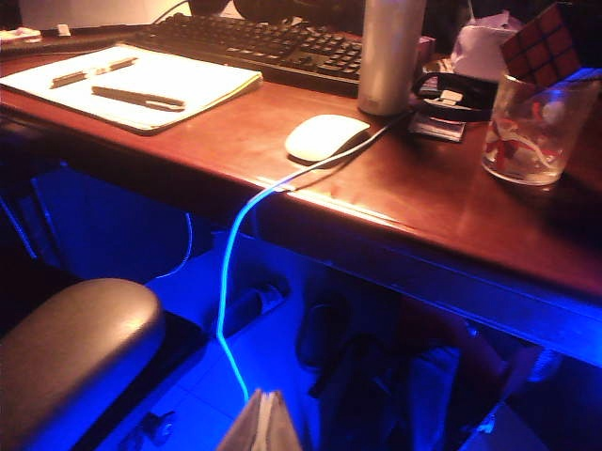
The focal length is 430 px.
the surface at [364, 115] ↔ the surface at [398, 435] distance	20.1 inches
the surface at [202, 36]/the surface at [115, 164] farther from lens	The surface at [202, 36]
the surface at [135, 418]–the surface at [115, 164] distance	11.1 inches
